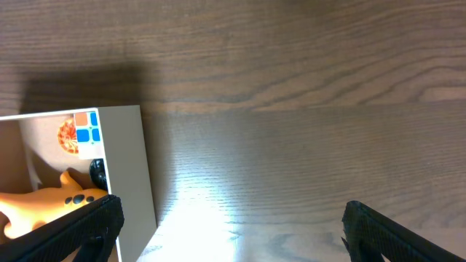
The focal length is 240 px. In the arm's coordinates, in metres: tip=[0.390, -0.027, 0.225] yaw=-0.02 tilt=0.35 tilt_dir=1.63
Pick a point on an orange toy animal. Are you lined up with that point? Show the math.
Orange toy animal: pixel (33, 208)
Going straight down, the gripper lands at: (236, 142)
Gap right in the image ≈ -0.252 m
Gap up in the image ≈ -0.079 m
Image right, in the arm's axes = (cos(yaw), sin(yaw)) = (cos(-0.02), sin(-0.02)) = (1.000, -0.020)
Image up, in the arm's axes = (-sin(yaw), cos(yaw)) = (0.020, 1.000)
Move = gap right × image right + gap up × image up = -0.252 × (1.000, -0.020) + (-0.079) × (0.020, 1.000) = (-0.254, -0.074) m
New position = tip + move = (0.390, -0.027) + (-0.254, -0.074) = (0.136, -0.101) m
Length of the move = √((-0.254)² + (-0.074)²) = 0.265 m
Lined up (within 0.02 m)? 0.265 ≥ 0.02, so no
